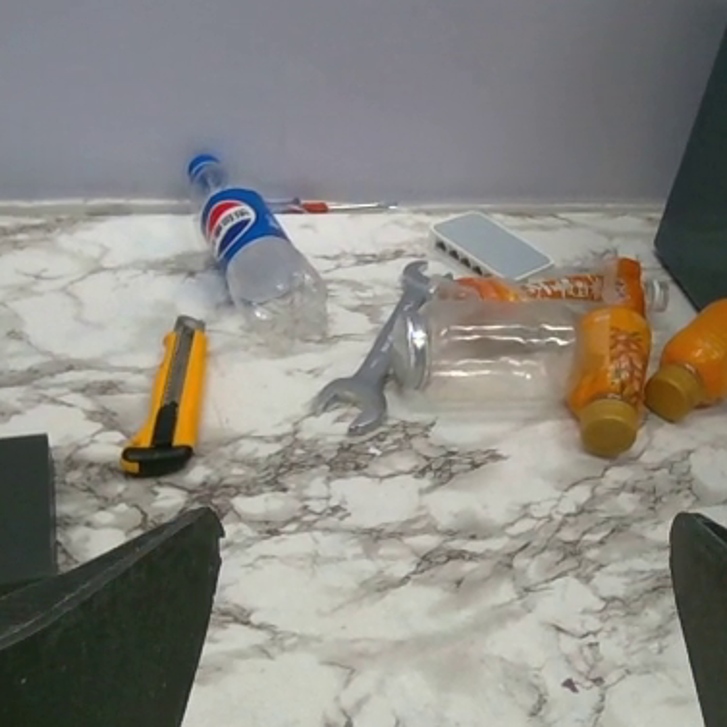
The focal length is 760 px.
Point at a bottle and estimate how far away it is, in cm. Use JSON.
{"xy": [276, 290], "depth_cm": 55.3}
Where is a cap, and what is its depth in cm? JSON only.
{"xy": [608, 419], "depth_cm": 52.2}
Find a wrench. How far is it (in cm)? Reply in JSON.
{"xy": [363, 390], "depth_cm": 53.7}
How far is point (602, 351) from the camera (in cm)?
54.9
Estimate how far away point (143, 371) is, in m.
0.511
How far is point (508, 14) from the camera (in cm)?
67.8
